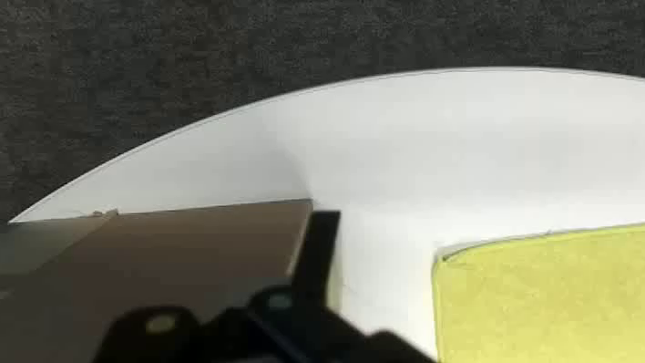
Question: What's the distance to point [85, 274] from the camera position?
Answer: Its depth is about 42.7 centimeters.

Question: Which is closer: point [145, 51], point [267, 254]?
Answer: Point [267, 254] is nearer the lens.

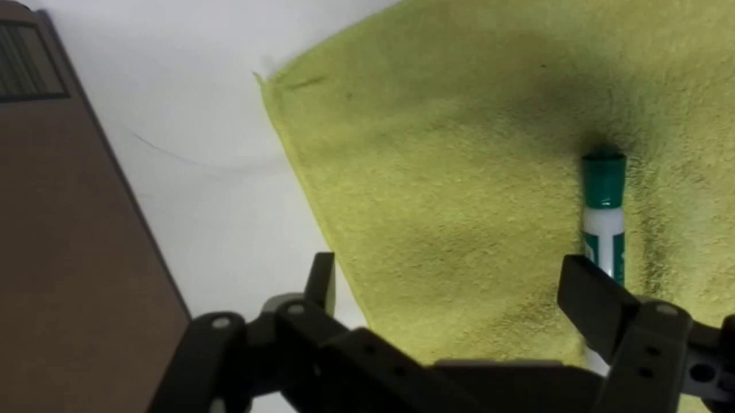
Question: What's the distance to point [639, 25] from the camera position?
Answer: Its depth is about 18.1 centimeters.

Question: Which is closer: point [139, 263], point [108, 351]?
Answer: Point [108, 351] is nearer the lens.

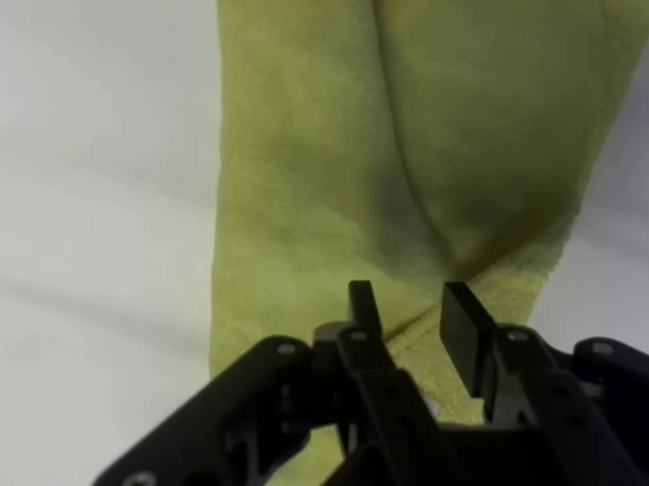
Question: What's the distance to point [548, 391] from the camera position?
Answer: Its depth is about 9.7 centimeters.

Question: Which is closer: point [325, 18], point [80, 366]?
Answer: Point [325, 18] is nearer the lens.

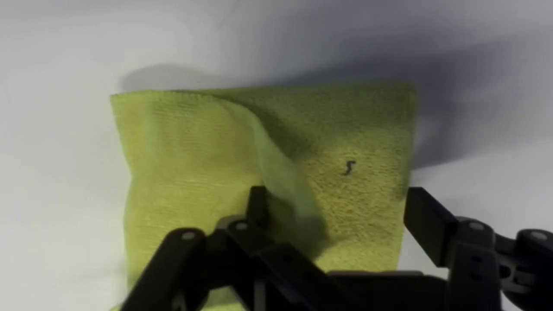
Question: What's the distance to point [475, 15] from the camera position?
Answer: Its depth is about 15.1 centimeters.

